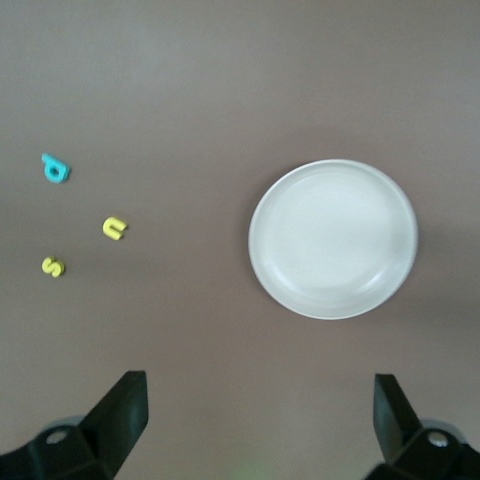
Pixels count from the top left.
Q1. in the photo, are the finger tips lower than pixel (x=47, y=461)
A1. No

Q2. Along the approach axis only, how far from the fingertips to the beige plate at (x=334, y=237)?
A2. 32.0 cm

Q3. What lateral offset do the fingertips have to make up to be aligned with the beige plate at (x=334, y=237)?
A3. Right 6.9 cm

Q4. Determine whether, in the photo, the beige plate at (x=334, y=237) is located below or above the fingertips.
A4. Above

